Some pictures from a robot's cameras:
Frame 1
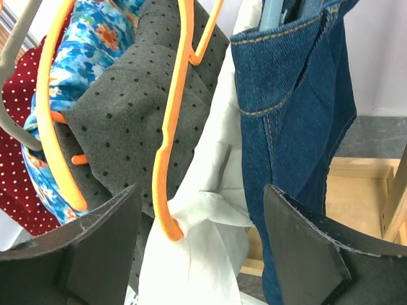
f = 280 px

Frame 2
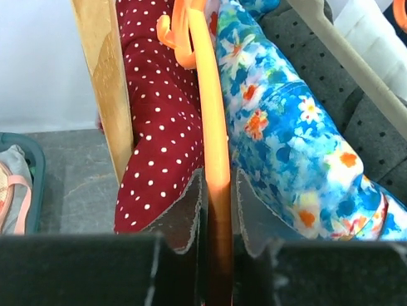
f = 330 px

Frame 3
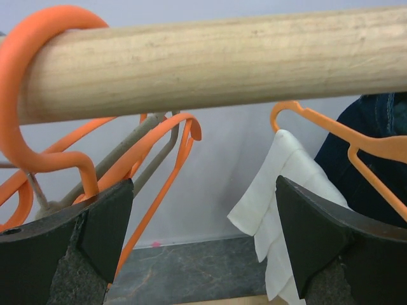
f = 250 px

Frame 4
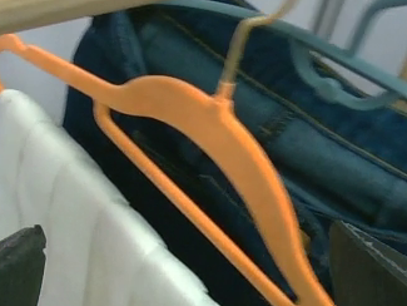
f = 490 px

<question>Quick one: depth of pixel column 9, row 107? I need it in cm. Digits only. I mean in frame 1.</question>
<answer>36.6</answer>
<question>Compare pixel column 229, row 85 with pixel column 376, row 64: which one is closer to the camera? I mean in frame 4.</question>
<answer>pixel column 229, row 85</answer>
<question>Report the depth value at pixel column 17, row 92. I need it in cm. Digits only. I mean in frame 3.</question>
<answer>6.9</answer>
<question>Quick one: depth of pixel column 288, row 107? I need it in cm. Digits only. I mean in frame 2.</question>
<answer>22.8</answer>
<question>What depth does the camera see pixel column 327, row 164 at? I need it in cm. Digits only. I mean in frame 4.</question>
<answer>29.2</answer>
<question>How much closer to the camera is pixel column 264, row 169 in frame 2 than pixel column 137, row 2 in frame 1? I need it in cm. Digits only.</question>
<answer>17.2</answer>
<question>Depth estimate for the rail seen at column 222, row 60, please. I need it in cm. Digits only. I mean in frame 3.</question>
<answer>7.0</answer>
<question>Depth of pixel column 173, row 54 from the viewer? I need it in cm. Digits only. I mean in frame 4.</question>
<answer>32.8</answer>
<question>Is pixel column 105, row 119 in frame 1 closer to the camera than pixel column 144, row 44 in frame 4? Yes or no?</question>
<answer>Yes</answer>
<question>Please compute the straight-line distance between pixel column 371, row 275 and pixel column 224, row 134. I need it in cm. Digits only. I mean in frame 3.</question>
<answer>39.4</answer>
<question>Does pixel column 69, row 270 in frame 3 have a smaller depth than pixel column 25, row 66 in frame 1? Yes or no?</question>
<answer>Yes</answer>
